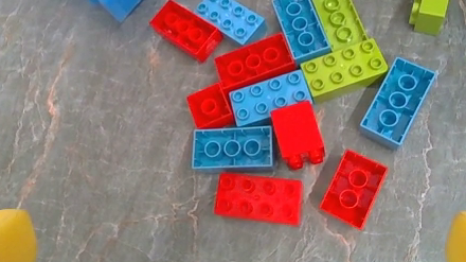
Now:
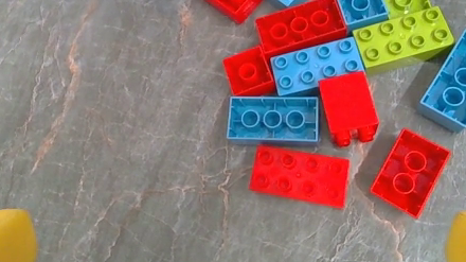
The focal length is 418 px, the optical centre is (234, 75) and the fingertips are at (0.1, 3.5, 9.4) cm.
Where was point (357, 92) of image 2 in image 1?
[305, 119]
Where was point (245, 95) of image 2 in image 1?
[207, 128]
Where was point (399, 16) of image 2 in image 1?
[341, 48]
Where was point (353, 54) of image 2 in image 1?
[301, 85]
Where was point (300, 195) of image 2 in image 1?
[259, 216]
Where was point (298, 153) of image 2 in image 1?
[255, 177]
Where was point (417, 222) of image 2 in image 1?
[365, 233]
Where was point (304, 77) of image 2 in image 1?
[258, 109]
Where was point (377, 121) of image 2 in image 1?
[323, 144]
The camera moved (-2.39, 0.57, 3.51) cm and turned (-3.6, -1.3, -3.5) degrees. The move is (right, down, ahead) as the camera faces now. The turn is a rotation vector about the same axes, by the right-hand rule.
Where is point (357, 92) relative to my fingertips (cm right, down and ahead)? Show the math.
Match in image 1: (305, 119)
Lens distortion: small
With the camera's turn undone = (305, 119) rotated by (3.6, 1.3, 3.5) degrees = (312, 97)
Disparity in x = 312 - 357 = -45 px
Pixels from centre = 312 - 234 = 78 px
Depth = (focal length × move right - pixels from centre × move ahead) / disparity = (418 × (-2.39) - 78 × 3.51) / (-45) = (-999.02 - 273.78) / (-45) = -1272.8 / (-45) = 28.3 cm
Right of the camera = (x - centre x) × depth / focal length = (357 - 234) × 28.3 / 418 = 8.3 cm
Down from the camera = (y - centre y) × depth / focal length = (92 - 75) × 28.3 / 418 = 1.2 cm
Offset = (right, down, depth) - fingertips = (8.3, 1.2, 28.3) - (0.1, 3.5, 9.4) = (8.2, -2.3, 18.9) cm
Between the fingers? no
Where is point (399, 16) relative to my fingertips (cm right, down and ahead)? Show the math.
Match in image 1: (341, 48)
Lens distortion: small
With the camera's turn undone = (341, 48) rotated by (3.6, 1.3, 3.5) degrees = (354, 28)
Disparity in x = 354 - 399 = -45 px
Pixels from centre = 354 - 234 = 120 px
Depth = (focal length × move right - pixels from centre × move ahead) / disparity = (418 × (-2.39) - 120 × 3.51) / (-45) = (-999.02 - 421.2) / (-45) = -1420.22 / (-45) = 31.6 cm
Right of the camera = (x - centre x) × depth / focal length = (399 - 234) × 31.6 / 418 = 12.5 cm
Down from the camera = (y - centre y) × depth / focal length = (16 - 75) × 31.6 / 418 = -4.5 cm
Offset = (right, down, depth) - fingertips = (12.5, -4.5, 31.6) - (0.1, 3.5, 9.4) = (12.4, -8.0, 22.2) cm
Between the fingers? no
